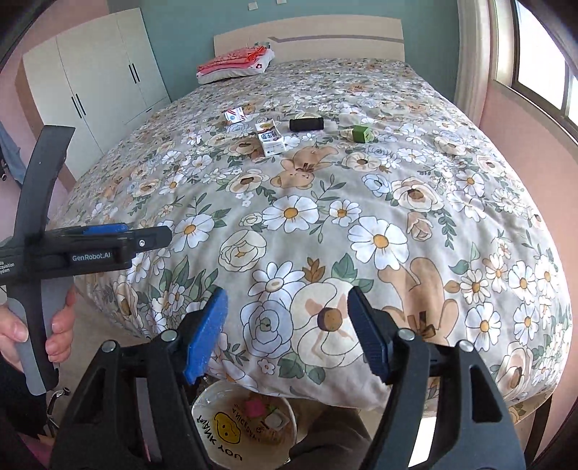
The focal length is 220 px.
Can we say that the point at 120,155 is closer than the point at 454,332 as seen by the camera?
No

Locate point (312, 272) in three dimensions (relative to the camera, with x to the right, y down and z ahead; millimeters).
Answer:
(29, 40, 244)

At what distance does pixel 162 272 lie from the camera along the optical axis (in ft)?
0.940

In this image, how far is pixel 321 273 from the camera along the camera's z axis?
24.1 centimetres

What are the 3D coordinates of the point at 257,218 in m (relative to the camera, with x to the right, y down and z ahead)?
(-0.042, -0.026, 0.319)

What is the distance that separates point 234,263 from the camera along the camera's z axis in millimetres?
266

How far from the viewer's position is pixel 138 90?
5.526 feet

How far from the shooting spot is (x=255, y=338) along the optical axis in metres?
0.223

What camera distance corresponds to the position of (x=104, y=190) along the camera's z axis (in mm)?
558

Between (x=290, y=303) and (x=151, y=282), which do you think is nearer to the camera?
(x=290, y=303)

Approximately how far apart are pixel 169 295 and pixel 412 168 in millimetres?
463

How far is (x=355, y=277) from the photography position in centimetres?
23.6

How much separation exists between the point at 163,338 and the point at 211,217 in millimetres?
286

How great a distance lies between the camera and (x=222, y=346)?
23.6 cm

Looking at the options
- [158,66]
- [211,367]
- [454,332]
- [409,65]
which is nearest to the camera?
[454,332]

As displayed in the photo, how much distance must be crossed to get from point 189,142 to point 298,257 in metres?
0.538

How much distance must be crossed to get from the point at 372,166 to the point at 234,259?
28.6cm

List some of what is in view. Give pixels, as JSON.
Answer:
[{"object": "bin", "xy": [231, 430]}]
